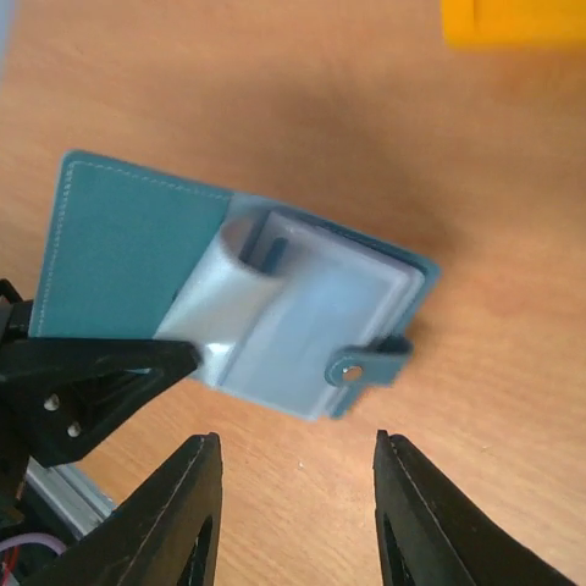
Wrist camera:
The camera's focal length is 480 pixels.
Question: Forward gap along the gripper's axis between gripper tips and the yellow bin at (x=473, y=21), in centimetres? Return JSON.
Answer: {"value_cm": 16.5}

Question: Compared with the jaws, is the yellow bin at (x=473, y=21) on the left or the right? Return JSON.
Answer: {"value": "right"}

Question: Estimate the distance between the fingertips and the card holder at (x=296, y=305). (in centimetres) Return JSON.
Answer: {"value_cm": 10.9}

